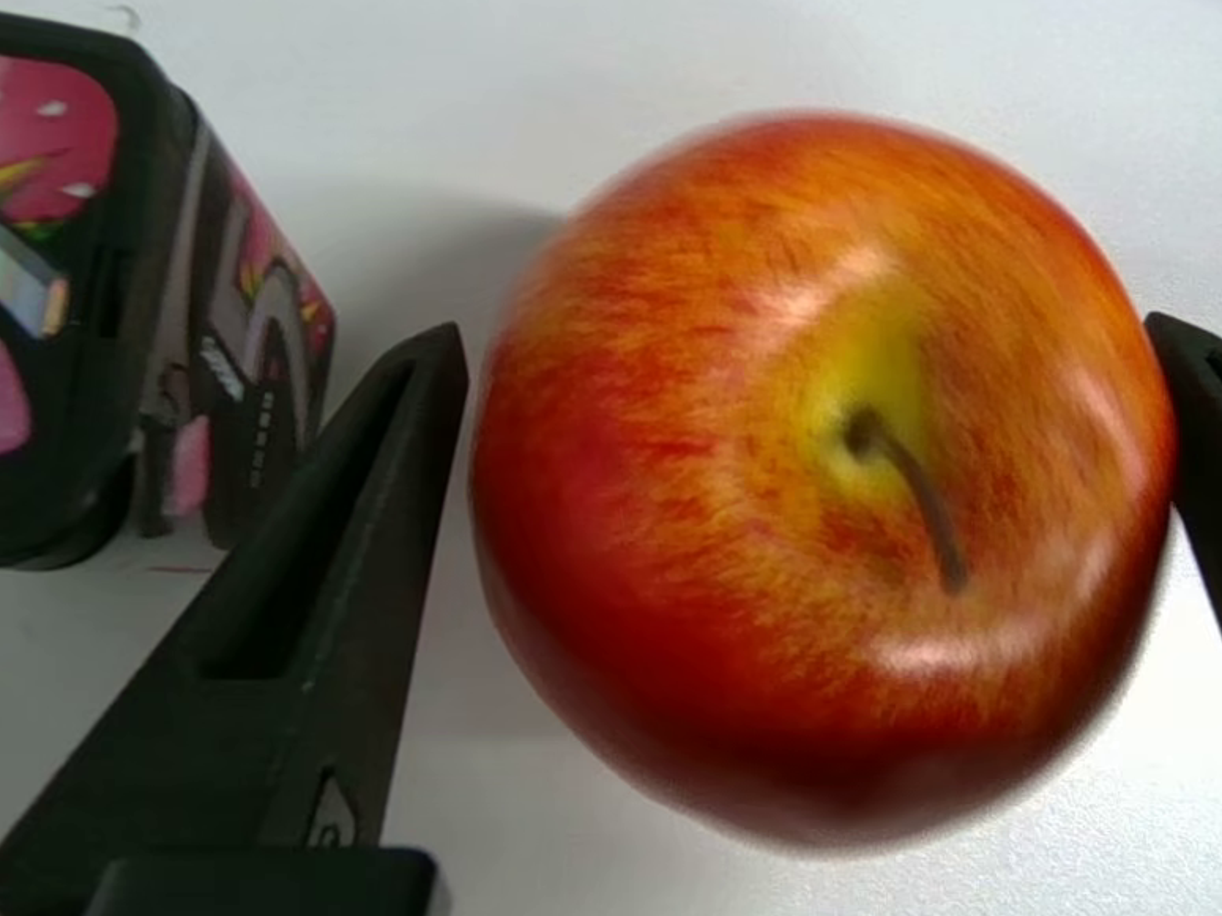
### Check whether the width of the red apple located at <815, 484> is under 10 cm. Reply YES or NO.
YES

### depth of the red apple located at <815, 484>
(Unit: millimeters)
About 93 mm

